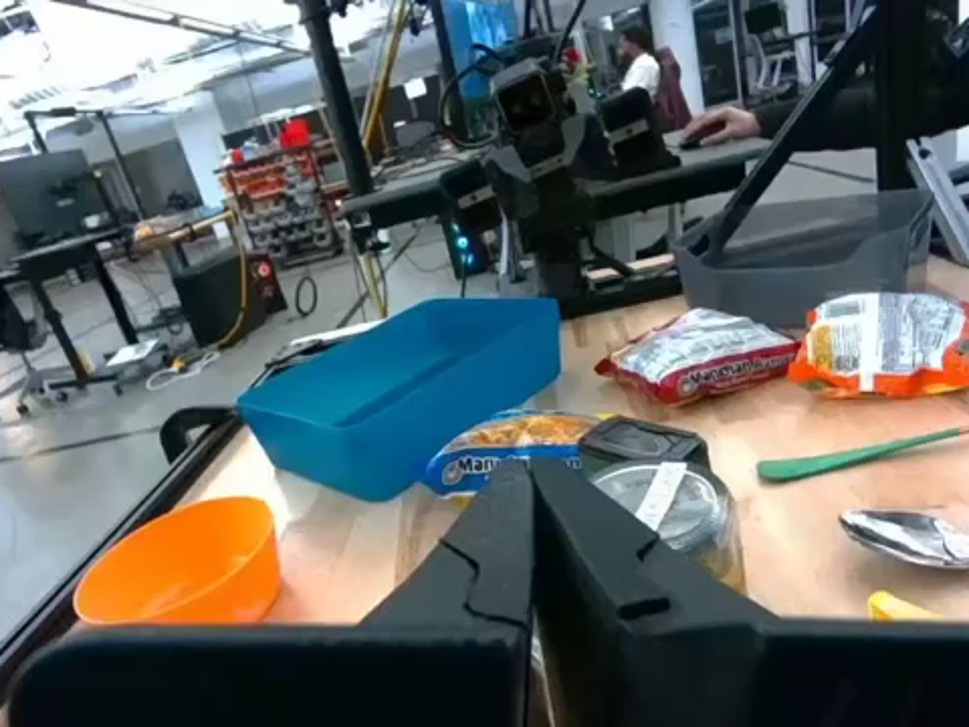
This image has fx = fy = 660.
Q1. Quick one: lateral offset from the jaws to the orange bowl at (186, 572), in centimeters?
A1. 19.7 to the left

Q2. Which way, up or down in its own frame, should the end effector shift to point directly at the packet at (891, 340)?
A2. down

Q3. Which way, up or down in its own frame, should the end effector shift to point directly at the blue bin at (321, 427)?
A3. down

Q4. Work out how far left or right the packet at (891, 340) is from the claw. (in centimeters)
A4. 27.3 to the right

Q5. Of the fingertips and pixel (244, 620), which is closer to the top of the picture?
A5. The fingertips

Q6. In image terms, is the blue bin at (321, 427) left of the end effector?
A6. Yes

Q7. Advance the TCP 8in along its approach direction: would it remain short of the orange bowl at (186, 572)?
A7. Yes

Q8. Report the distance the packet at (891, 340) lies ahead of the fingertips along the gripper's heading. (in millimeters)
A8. 317

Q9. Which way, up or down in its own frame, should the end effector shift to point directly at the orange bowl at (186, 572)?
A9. down

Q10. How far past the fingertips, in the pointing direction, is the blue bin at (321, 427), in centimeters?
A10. 32.8

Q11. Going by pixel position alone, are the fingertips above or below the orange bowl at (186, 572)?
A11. Above

